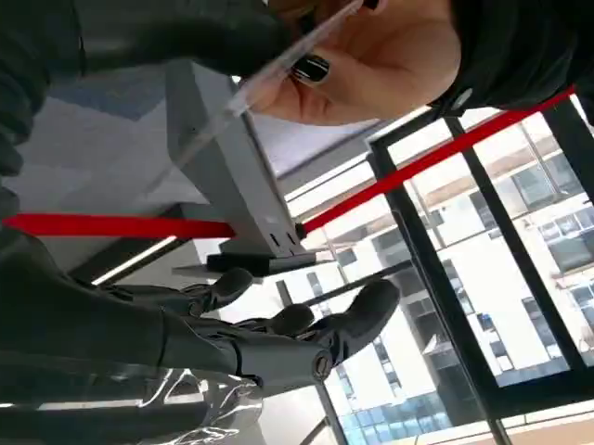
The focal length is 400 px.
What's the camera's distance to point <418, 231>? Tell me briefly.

Roughly 323 cm from the viewpoint.

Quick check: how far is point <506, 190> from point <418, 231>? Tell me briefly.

My estimate is 71 cm.

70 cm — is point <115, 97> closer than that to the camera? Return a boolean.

False

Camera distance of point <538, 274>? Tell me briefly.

Looks like 286 cm.

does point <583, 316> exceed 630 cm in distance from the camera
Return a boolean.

False

